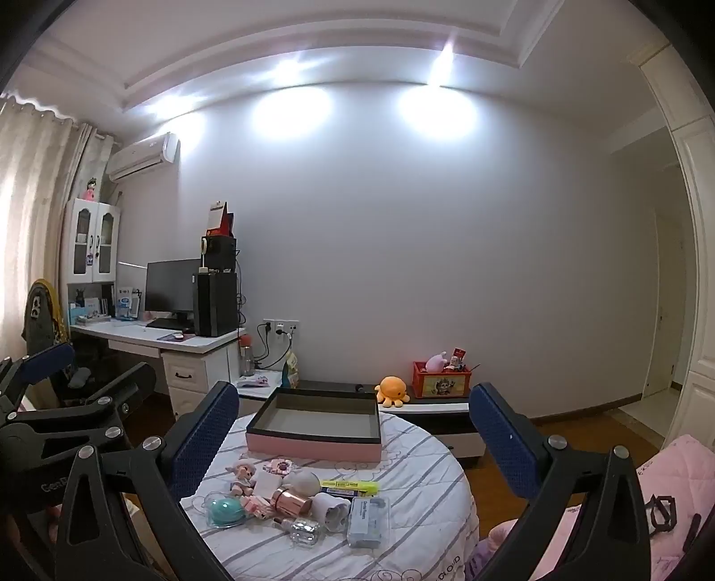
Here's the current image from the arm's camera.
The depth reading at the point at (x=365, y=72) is 1.44 metres.
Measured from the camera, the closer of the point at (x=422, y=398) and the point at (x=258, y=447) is the point at (x=258, y=447).
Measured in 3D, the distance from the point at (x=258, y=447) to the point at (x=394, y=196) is 1.56 metres.
